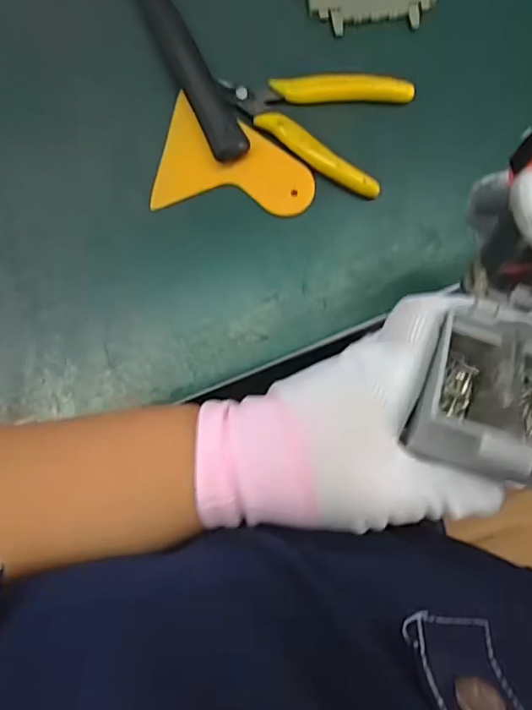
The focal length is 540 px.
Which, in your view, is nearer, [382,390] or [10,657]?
[10,657]

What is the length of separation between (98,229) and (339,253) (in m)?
0.156

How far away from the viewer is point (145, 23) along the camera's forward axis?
358mm

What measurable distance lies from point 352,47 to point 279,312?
191 mm

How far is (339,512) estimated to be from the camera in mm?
219

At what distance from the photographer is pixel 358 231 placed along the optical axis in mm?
351

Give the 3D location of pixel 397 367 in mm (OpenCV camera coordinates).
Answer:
(55, 5, 229)

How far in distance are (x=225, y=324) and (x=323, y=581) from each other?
0.187 metres

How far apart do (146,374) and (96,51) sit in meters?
0.218

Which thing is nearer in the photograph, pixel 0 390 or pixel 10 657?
pixel 10 657

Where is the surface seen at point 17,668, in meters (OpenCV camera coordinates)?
(-0.070, 0.088, 0.152)

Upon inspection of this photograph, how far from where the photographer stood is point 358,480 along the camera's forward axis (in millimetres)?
220

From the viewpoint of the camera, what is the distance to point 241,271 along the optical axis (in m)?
0.349

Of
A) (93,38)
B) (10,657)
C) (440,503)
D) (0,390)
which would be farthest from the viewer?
(93,38)

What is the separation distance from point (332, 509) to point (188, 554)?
0.199 feet

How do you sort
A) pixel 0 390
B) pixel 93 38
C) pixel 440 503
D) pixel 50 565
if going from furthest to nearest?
pixel 93 38, pixel 0 390, pixel 440 503, pixel 50 565

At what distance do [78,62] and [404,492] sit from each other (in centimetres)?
33.8

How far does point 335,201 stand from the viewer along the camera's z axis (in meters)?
0.354

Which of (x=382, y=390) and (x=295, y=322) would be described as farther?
(x=295, y=322)

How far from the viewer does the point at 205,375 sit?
0.338 m

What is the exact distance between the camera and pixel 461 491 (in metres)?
0.232

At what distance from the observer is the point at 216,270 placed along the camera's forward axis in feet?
1.148

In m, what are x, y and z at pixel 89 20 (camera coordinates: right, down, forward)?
(-0.118, -0.223, 0.363)
